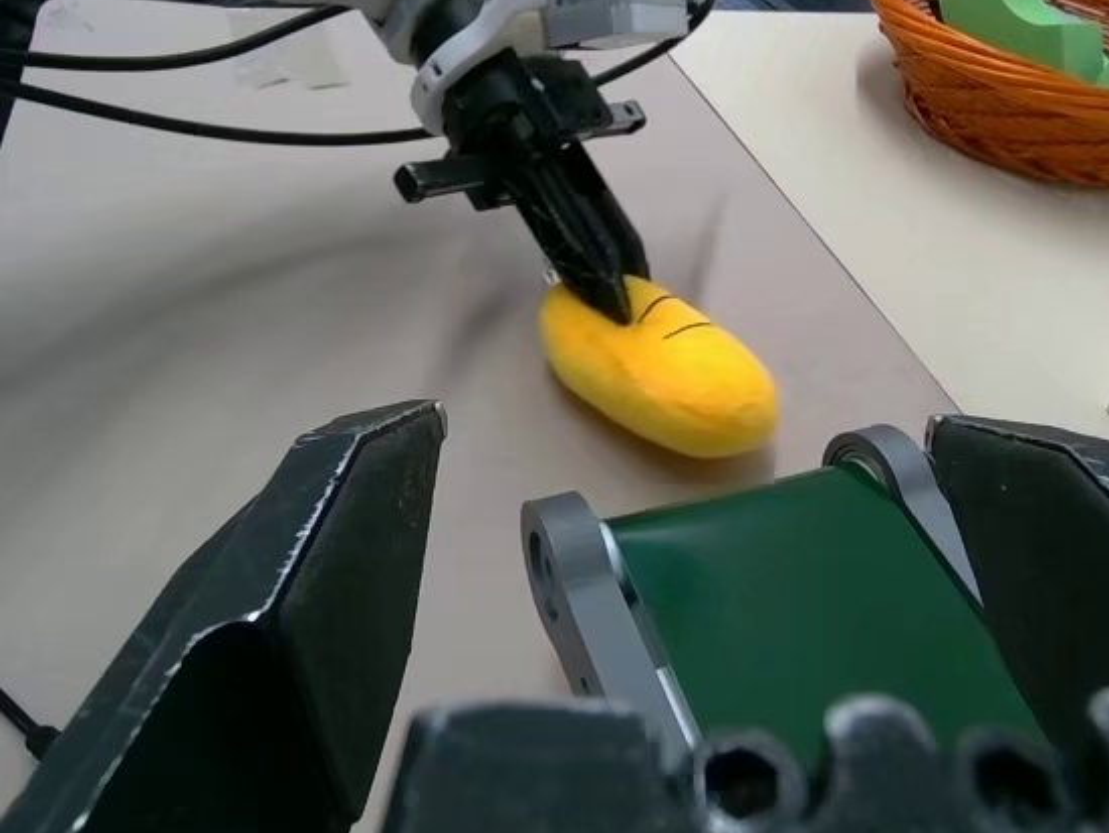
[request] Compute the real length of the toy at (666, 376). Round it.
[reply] About 10 cm.
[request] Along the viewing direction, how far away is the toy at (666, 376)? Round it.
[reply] 27 cm.
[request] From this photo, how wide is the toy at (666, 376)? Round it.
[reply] That'd be about 5 cm.
